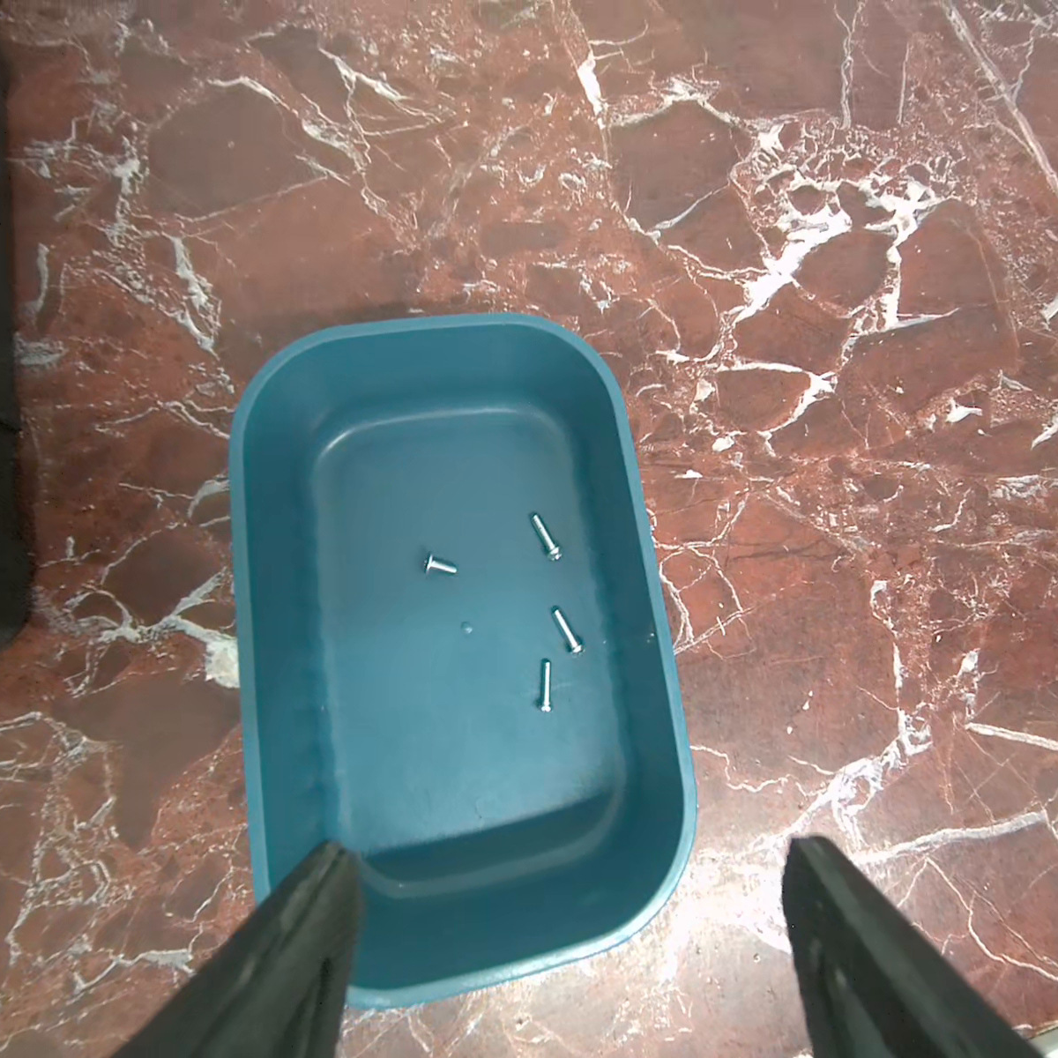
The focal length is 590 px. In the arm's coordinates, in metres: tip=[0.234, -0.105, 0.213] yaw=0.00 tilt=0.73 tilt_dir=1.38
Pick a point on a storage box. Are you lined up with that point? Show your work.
Storage box: pixel (440, 760)
Spot straight below the gripper: (499, 746)
Error right in the picture ~ -0.028 m
Error up in the picture ~ -0.006 m
Picture right, in the arm's axes = (cos(yaw), sin(yaw)) = (cos(0.00), sin(0.00)) = (1.000, 0.000)
Picture up, in the arm's axes = (-sin(yaw), cos(yaw)) = (0.000, 1.000)
Move = error right * picture right + error up * picture up = -0.028 * (1.000, 0.000) + (-0.006) * (0.000, 1.000) = (-0.028, -0.006) m
Target = tip + move = (0.234, -0.105) + (-0.028, -0.006) = (0.206, -0.111) m
Distance to move = sqrt((-0.028)**2 + (-0.006)**2) = 0.029 m
Lined up (within 0.02 m)? 0.029 >= 0.02, so no
